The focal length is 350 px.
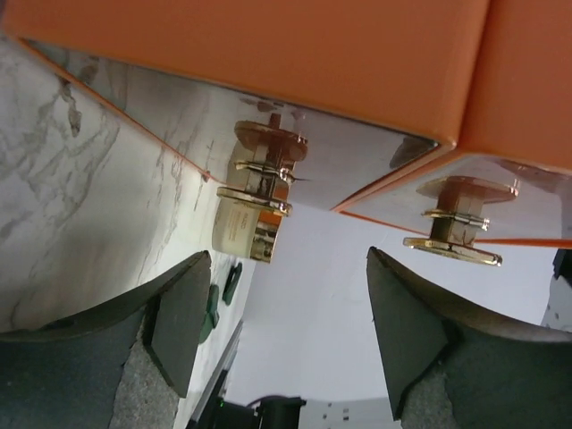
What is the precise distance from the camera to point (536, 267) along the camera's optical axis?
2.520 feet

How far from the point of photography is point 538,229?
12.5 cm

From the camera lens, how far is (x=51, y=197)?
72mm

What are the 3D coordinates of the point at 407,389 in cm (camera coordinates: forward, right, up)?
(9.5, 3.2, -4.8)

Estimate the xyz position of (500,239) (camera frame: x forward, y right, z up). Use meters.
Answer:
(0.175, 0.105, -0.012)

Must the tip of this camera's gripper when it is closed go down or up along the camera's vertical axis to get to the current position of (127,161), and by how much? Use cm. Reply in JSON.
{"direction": "up", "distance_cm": 3.4}

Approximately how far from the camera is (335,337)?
80.8 centimetres

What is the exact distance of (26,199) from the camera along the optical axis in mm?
65

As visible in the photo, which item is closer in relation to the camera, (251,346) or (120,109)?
(120,109)

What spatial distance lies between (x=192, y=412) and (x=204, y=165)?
0.353 m

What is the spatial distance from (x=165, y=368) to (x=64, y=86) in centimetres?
7.2

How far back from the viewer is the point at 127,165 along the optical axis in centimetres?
10.1

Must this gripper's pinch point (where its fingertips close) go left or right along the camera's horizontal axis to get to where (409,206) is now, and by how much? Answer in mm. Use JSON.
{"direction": "right", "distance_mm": 47}

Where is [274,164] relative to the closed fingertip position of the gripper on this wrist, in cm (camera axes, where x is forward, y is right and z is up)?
(-4.3, -0.3, 3.4)

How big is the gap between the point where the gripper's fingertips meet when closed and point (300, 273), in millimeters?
662

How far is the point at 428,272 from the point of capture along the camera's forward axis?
0.773 metres

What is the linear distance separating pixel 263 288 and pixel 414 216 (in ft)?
2.219

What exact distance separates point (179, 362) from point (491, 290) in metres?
0.821

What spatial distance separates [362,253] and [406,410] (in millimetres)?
713

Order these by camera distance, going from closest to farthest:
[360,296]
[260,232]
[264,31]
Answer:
1. [264,31]
2. [260,232]
3. [360,296]

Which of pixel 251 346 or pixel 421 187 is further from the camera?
pixel 251 346

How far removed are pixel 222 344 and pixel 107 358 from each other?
457 millimetres

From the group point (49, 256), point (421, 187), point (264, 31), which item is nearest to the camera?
point (264, 31)

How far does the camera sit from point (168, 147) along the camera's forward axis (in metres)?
0.126

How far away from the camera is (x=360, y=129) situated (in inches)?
2.45

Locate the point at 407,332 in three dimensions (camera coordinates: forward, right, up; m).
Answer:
(0.096, 0.032, -0.032)

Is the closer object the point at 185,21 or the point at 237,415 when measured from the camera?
the point at 185,21
